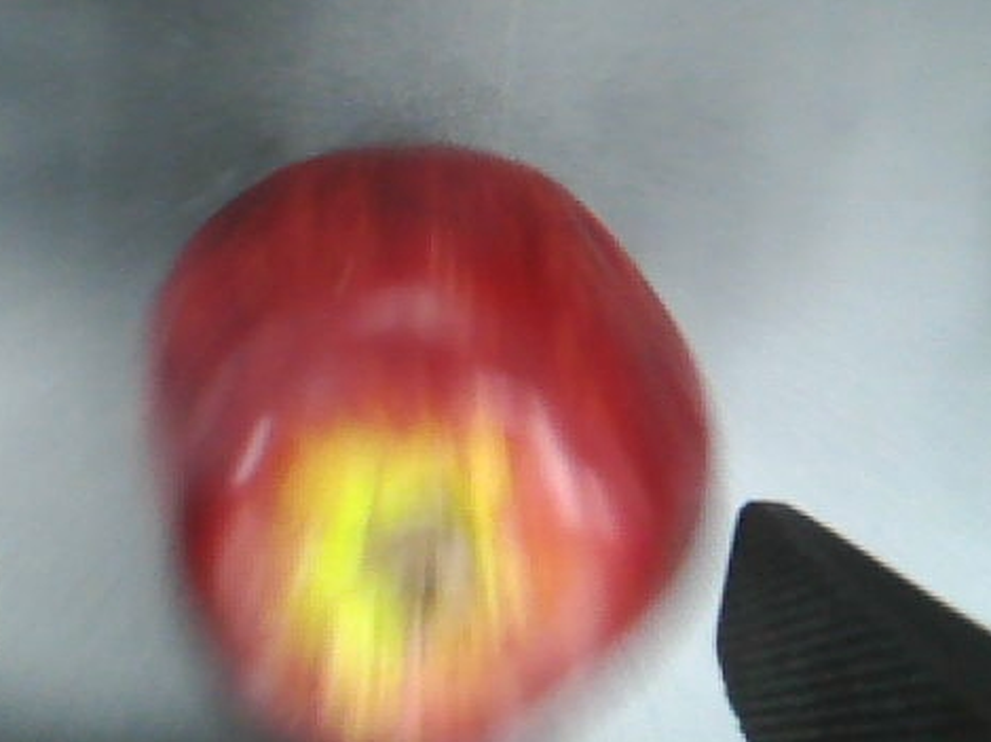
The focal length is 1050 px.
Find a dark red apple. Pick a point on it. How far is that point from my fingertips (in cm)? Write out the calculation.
Where the fingertips would meet: pixel (360, 583), depth ≈ 12.0 cm
Dark red apple: pixel (434, 432), depth ≈ 11.8 cm
Forward = object depth − fingertip depth = 11.8 − 12.0 = -0.2 cm
Right of the fingertips ≈ 0.8 cm
Down from the fingertips ≈ -1.8 cm
Total distance = √(forward² + right² + down²) = √((-0.2)² + 0.8² + (-1.8)²) = 2.0 cm
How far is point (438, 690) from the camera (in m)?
0.126
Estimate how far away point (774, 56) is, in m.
0.163
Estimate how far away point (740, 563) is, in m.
0.117
